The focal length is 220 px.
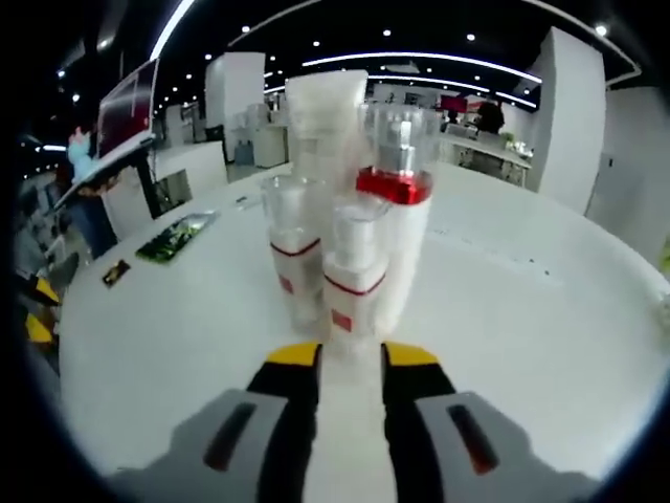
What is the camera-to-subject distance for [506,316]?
0.18 metres

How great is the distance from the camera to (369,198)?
111 millimetres

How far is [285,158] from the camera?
11.932ft

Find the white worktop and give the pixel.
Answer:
(544,346)

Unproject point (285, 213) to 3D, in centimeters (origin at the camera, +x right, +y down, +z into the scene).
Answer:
(-3.8, -1.9, 12.4)

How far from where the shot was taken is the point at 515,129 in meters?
3.43

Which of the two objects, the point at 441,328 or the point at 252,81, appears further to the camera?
the point at 252,81

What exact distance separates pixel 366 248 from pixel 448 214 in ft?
1.08

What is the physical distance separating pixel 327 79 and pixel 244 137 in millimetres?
4423

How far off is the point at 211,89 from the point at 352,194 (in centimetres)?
521.5

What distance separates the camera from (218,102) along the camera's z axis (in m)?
3.13

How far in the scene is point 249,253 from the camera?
0.27 metres

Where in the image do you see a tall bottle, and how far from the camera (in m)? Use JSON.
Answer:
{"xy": [404, 199], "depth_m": 0.102}

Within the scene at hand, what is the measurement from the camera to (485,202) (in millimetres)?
447

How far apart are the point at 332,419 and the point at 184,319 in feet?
0.56

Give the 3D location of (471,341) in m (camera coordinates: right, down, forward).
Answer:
(0.111, 0.087, 0.164)

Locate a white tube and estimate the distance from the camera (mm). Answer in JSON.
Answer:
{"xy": [326, 126], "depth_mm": 114}

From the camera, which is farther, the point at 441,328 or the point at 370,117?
the point at 441,328

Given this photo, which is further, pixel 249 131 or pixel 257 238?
pixel 249 131

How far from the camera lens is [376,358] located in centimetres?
15.7
